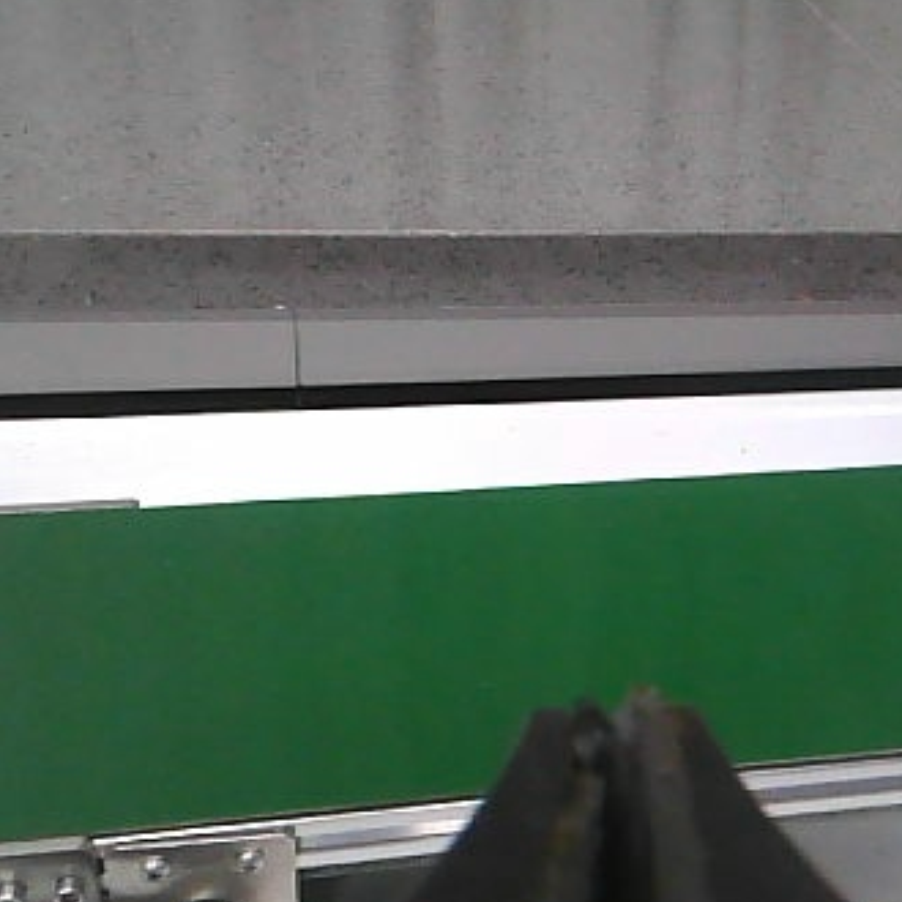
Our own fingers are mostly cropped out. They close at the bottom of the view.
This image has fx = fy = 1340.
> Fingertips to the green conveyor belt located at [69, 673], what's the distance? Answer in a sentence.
The straight-line distance between the gripper tips and the green conveyor belt located at [69, 673] is 33.7 centimetres.
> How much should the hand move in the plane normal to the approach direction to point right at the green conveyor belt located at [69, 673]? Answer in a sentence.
The alignment correction needed for the green conveyor belt located at [69, 673] in the gripper's own frame is 15.9 centimetres left and 12.3 centimetres down.
